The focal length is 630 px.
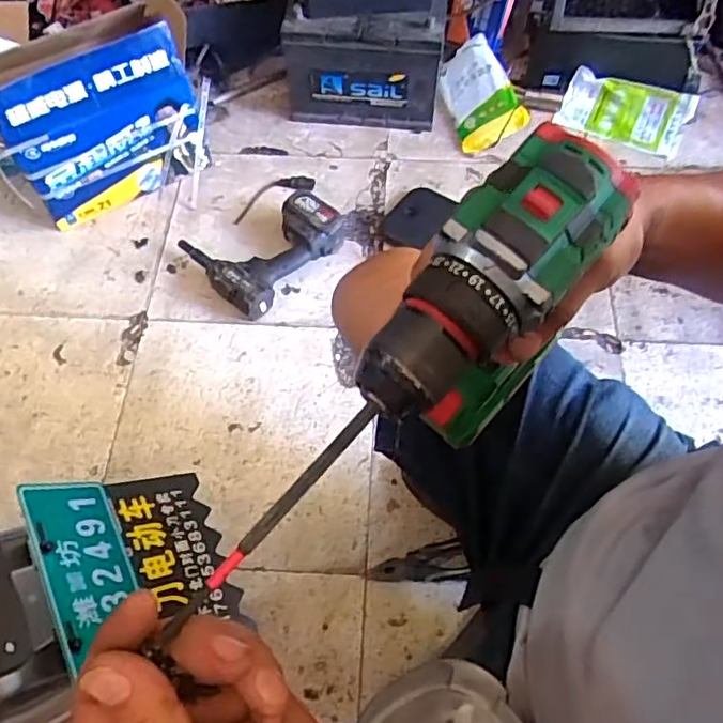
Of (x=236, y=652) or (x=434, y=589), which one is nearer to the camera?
(x=236, y=652)

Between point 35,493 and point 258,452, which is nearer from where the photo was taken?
point 35,493

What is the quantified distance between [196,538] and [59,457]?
1.398 ft

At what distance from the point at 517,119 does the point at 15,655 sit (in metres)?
1.19

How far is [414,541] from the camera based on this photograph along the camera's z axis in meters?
0.91

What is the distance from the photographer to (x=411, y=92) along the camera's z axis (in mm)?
1248

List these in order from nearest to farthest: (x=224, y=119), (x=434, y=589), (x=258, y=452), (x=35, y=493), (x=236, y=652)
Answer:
(x=236, y=652) < (x=35, y=493) < (x=434, y=589) < (x=258, y=452) < (x=224, y=119)

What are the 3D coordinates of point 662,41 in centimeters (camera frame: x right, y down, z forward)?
(60.2, -64.1, 126.7)

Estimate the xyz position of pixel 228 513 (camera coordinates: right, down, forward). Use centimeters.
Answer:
(-19.7, 22.5, 93.6)

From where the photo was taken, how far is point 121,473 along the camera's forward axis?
0.96 meters

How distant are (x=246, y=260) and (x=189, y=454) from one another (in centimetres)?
36.3

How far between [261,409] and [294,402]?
0.05 m

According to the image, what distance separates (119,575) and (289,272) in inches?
25.19

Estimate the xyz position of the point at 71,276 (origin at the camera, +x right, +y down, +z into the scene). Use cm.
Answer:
(-52.1, -15.3, 113.7)

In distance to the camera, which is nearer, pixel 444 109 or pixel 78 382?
pixel 78 382

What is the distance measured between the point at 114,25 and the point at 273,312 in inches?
22.43

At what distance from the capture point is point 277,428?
3.258ft

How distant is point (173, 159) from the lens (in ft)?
3.94

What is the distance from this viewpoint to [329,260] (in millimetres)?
1140

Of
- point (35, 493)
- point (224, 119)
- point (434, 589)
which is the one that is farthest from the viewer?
point (224, 119)

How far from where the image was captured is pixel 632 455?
52.6 centimetres

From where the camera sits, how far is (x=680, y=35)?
1247 mm

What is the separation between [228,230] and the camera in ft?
3.88
